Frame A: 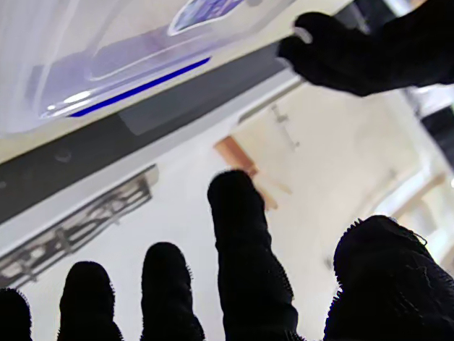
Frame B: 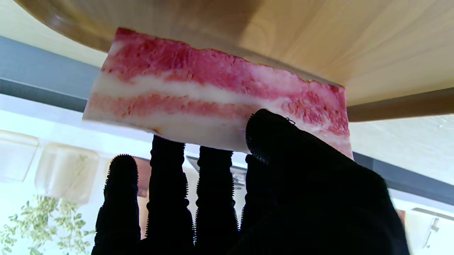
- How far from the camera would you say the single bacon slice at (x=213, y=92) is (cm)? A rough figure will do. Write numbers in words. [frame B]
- Ten centimetres.
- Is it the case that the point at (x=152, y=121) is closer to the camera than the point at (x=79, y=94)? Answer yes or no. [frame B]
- Yes.
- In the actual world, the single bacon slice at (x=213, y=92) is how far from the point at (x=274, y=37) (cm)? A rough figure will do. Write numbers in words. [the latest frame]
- Four centimetres.
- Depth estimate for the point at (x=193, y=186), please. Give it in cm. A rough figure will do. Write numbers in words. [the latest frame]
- Thirty-five centimetres.
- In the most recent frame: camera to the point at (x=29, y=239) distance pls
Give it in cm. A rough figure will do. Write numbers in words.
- Twenty-six centimetres.
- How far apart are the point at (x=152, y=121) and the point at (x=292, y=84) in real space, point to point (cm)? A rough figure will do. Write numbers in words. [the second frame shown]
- Eight centimetres.
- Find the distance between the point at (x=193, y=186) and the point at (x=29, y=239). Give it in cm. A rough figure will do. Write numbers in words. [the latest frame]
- Twenty-four centimetres.
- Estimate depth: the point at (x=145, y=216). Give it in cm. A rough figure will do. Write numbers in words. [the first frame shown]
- Fifty-six centimetres.
